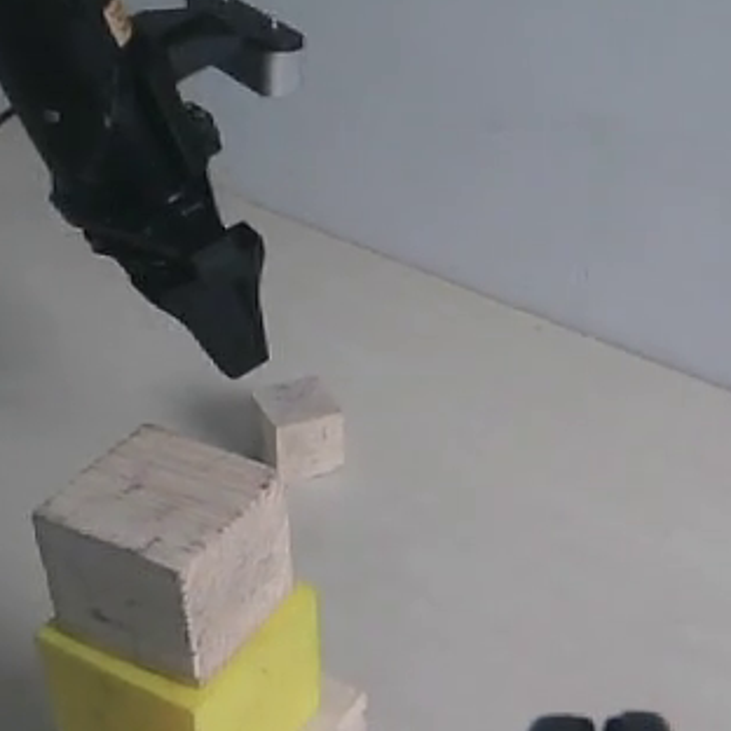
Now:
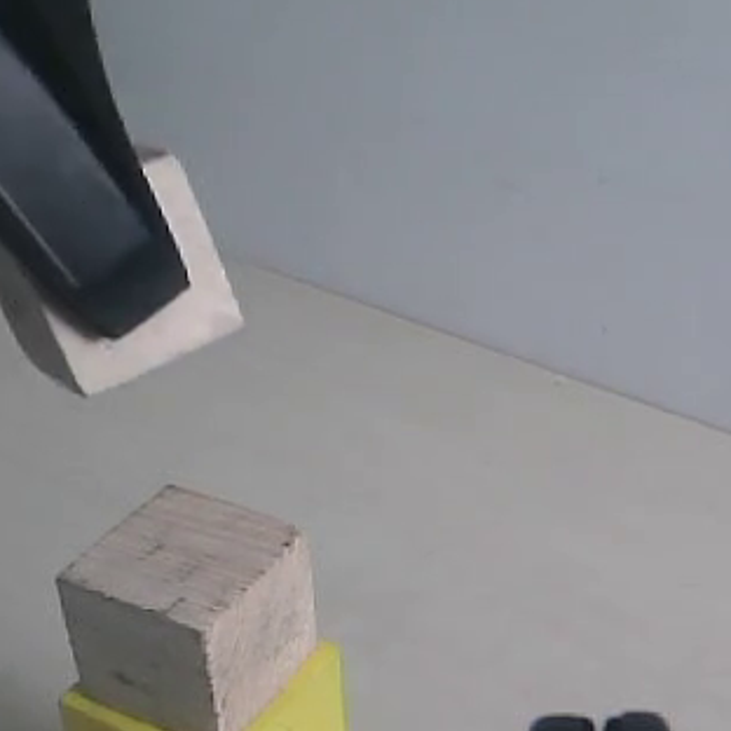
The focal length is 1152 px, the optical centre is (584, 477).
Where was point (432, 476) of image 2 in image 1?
[410, 422]
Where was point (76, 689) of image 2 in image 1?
[52, 625]
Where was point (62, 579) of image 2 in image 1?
[38, 516]
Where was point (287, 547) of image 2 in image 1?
[263, 489]
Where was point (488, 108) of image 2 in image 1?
[474, 50]
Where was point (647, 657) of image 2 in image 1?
[620, 605]
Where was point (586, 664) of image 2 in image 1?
[560, 611]
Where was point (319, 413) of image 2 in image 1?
[298, 355]
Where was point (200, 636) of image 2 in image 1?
[176, 575]
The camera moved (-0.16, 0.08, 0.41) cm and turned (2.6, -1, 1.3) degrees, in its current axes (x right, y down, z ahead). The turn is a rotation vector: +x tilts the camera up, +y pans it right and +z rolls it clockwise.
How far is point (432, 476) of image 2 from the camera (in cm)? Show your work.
Same point in image 1: (410, 422)
Lens distortion: small
Without the rotation = (410, 422) rotated by (-2.6, 1, -1.3) degrees = (430, 478)
Shift in x = 430 - 432 = -2 px, too small to triangulate
Estimated depth ≈ 70.0 cm
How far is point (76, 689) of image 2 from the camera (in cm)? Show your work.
Same point in image 1: (52, 625)
Lens distortion: small
Without the rotation = (52, 625) rotated by (-2.6, 1, -1.3) degrees = (77, 689)
Shift in x = 77 - 76 = 1 px, too small to triangulate
Estimated depth ≈ 35.1 cm
